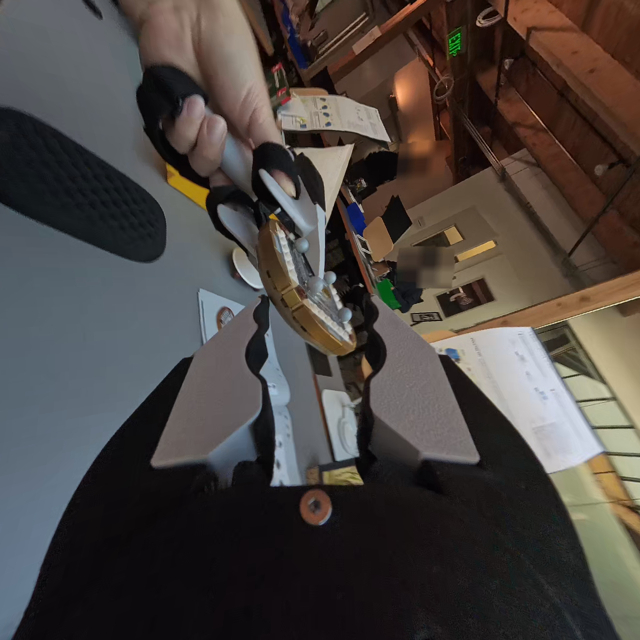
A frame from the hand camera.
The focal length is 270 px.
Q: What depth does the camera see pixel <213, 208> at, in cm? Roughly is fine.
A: Approx. 20 centimetres
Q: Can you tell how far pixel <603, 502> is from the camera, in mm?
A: Approx. 3043 millimetres
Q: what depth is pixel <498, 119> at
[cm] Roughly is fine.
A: Approx. 452 centimetres
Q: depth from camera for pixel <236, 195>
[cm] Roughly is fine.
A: Approx. 21 centimetres
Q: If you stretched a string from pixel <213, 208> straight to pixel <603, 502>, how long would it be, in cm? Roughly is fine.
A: Approx. 485 centimetres
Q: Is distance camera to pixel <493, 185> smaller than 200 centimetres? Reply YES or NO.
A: NO
